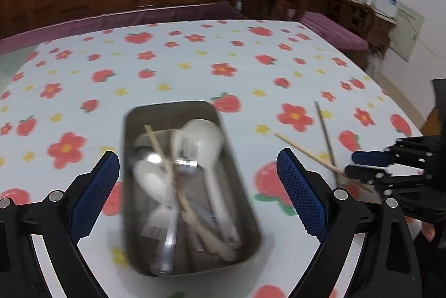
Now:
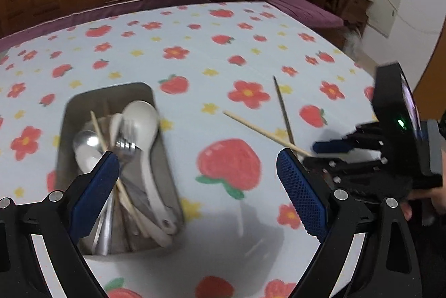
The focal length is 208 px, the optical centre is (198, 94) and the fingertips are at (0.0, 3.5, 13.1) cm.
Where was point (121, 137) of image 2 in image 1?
[181, 154]
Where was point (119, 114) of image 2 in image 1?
[178, 131]
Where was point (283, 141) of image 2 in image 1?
[326, 163]
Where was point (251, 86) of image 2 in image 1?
[296, 109]
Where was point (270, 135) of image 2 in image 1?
[315, 158]
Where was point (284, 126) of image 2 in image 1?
[326, 150]
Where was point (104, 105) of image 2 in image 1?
[166, 121]
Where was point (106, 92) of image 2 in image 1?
[167, 108]
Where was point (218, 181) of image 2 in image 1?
[274, 199]
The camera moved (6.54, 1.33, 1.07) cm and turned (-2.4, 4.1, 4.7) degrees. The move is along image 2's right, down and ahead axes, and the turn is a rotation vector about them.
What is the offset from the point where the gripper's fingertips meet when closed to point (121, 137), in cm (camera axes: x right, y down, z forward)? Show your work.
Same point in image 1: (181, 154)
Lens distortion: too large to triangulate
Depth by eye ≈ 25.0 cm
Right of the camera ≈ -9.8 cm
Down from the camera ≈ 5.4 cm
Offset = (right, down, depth) - fingertips = (-9.8, 5.4, 25.0) - (0.0, 3.5, 13.1) = (-9.8, 1.9, 11.9) cm
Would the fingertips close on that exact spot? no
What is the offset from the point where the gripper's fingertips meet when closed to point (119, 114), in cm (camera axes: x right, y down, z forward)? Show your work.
Same point in image 1: (178, 131)
Lens distortion: too large to triangulate
Depth by eye ≈ 26.2 cm
Right of the camera ≈ -10.5 cm
Down from the camera ≈ 2.7 cm
Offset = (right, down, depth) - fingertips = (-10.5, 2.7, 26.2) - (0.0, 3.5, 13.1) = (-10.5, -0.8, 13.1) cm
Would the fingertips close on that exact spot? no
